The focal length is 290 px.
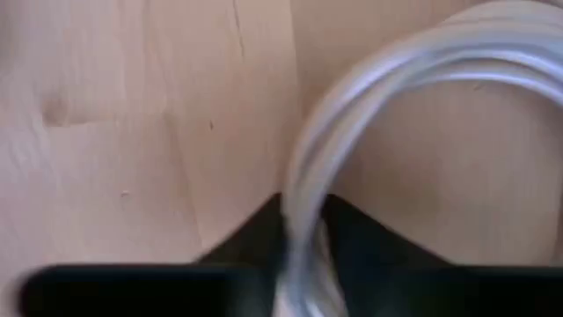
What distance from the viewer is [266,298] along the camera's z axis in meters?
0.062

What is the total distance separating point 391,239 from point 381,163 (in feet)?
0.120

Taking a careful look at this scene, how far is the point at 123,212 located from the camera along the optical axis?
0.108 m

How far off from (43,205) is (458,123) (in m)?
0.154

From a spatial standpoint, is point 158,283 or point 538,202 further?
point 538,202

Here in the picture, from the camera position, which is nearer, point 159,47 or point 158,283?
point 158,283

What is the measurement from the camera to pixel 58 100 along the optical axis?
0.325ft

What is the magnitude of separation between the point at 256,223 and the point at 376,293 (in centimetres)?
3.4

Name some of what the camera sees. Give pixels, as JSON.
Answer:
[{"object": "white cable", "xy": [369, 114]}]

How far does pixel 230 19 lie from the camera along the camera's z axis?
92 millimetres

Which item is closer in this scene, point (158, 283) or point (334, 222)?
point (158, 283)

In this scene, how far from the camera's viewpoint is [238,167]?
0.103 metres

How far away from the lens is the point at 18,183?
106 mm

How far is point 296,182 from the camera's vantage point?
0.094 m

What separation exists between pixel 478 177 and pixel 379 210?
0.120 feet

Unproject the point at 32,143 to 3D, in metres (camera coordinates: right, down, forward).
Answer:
(-0.090, -0.005, 0.103)

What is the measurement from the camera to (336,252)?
0.301ft

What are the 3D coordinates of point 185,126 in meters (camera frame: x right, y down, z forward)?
(-0.034, -0.011, 0.100)
